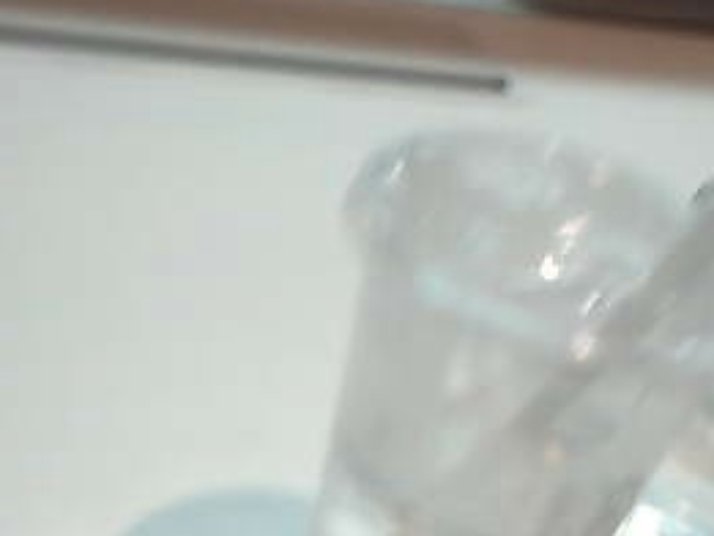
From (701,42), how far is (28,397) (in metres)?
0.680

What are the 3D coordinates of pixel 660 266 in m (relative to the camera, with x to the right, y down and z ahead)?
(0.066, 0.000, 0.269)

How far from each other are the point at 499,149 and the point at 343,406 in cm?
7.1

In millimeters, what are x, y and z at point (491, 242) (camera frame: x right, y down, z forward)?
(28, -5, 259)

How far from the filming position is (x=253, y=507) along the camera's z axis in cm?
38.6

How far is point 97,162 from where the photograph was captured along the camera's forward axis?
1.803 ft

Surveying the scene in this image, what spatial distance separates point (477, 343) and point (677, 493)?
16.1 cm

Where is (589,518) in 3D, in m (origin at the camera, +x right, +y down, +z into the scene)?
(0.052, 0.056, 0.272)

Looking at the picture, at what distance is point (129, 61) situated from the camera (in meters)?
0.648

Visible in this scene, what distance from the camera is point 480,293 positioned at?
0.243 m

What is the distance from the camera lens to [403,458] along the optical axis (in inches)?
10.64

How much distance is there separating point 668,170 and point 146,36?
30.0cm

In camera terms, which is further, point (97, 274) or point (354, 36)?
point (354, 36)

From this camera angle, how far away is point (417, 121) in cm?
67.7

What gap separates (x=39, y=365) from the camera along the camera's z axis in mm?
421

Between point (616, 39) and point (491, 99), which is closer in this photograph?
point (491, 99)

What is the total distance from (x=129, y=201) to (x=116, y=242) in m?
0.035

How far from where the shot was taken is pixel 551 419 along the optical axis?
0.819 ft

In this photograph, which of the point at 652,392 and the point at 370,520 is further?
the point at 370,520

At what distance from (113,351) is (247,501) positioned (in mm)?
84

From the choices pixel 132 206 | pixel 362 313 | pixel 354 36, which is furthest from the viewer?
pixel 354 36

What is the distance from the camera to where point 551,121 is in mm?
726

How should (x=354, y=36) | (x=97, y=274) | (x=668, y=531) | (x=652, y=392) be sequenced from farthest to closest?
(x=354, y=36) > (x=97, y=274) > (x=668, y=531) > (x=652, y=392)
